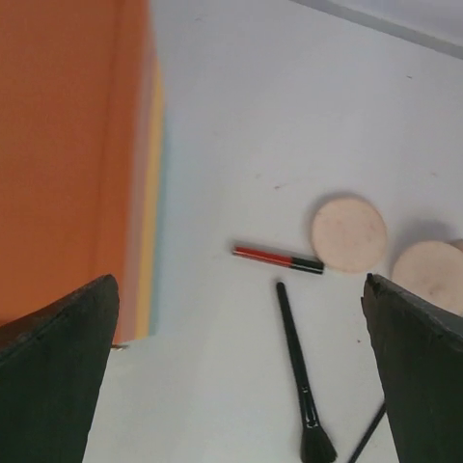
<question>For the round compact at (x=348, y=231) to come early in a sideways sweep across the picture, which side should the sweep start on, right or left?</question>
<answer>right</answer>
<question>When the gripper slides sideways to push the round compact, which side of the gripper trails, left or right, from the camera's view?</question>
<answer>left</answer>
